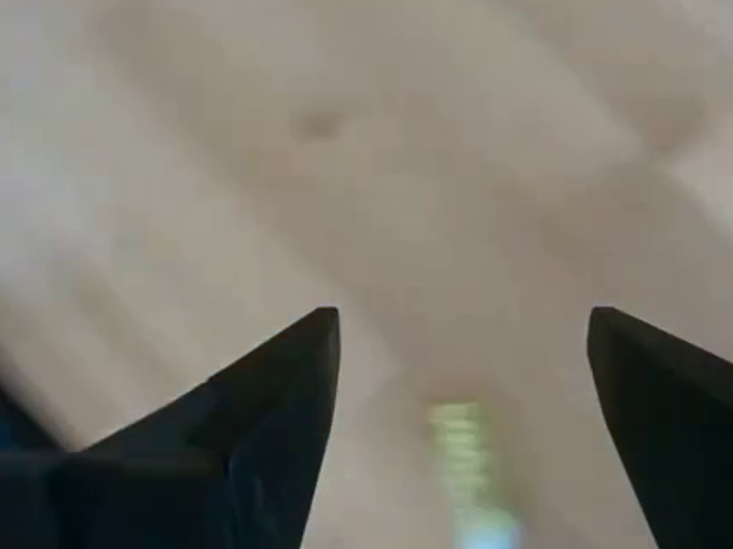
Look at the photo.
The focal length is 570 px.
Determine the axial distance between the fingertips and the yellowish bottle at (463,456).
113 mm from the fingertips.
